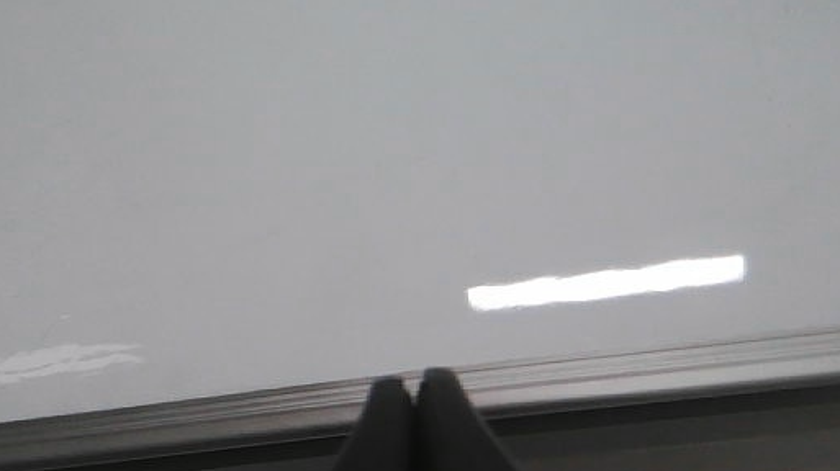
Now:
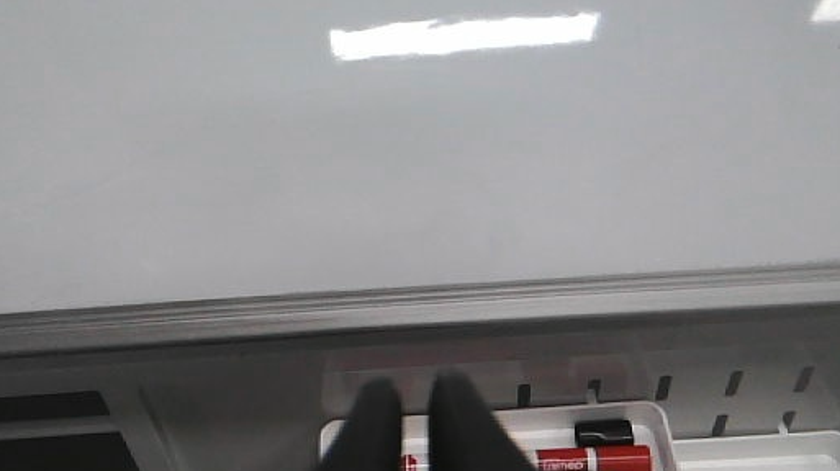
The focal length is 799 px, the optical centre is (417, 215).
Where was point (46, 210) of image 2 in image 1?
[163, 297]
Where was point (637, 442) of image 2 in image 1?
out of view
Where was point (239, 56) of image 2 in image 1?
[349, 130]
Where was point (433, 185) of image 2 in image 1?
[551, 243]
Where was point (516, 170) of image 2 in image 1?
[642, 220]
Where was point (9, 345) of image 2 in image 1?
[115, 444]
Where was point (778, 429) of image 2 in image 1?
out of view
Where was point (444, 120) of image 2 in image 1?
[557, 172]
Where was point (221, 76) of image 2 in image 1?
[332, 150]
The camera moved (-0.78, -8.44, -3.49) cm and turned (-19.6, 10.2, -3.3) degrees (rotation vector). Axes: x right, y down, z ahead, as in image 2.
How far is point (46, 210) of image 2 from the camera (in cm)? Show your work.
In image 1: (163, 297)
Lens distortion: small
With the camera's turn undone = (163, 297) rotated by (19.6, -10.2, 3.3) degrees = (-13, -7)
Parallax in y = -7 - 210 = -217 px
Pixels from centre = -7 - 215 = -222 px
Depth = (focal length * move down - pixels from centre * move ahead) / parallax = (799 * (-8.44) - (-222) * (-3.49)) / (-217) = (-6743.56 - 774.78) / (-217) = -7518.34 / (-217) = 34.6 cm
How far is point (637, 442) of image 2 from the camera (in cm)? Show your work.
In image 1: out of view, so can't triangulate
Depth by eye ≈ 47.1 cm
